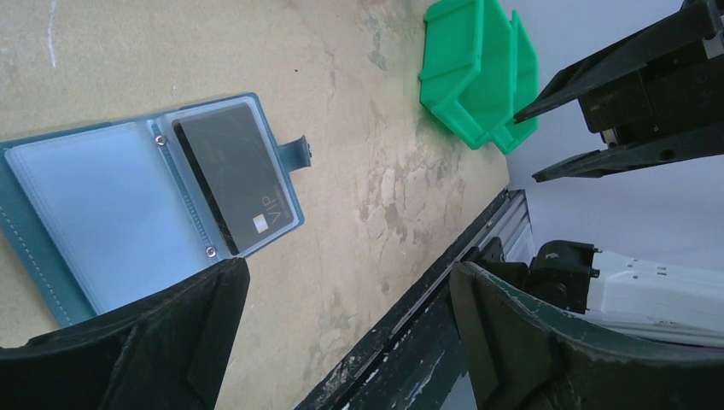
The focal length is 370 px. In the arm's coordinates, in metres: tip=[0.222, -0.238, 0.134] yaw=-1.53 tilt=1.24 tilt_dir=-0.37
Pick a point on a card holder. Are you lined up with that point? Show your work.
Card holder: at (102, 205)
Spot straight below the gripper: (198, 271)
Gap right in the image: about -0.059 m
Gap up in the image: about 0.029 m
Image right, in the arm's axes = (cos(yaw), sin(yaw)) = (cos(-1.53), sin(-1.53)) = (0.041, -0.999)
Image up, in the arm's axes = (-sin(yaw), cos(yaw)) = (0.999, 0.041)
Move = gap right * image right + gap up * image up = -0.059 * (0.041, -0.999) + 0.029 * (0.999, 0.041) = (0.027, 0.060) m
Goal = tip + move = (0.222, -0.238) + (0.027, 0.060) = (0.249, -0.178) m
Distance to move = sqrt(0.027^2 + 0.060^2) = 0.066 m
Lined up (within 0.02 m)? 0.066 >= 0.02, so no
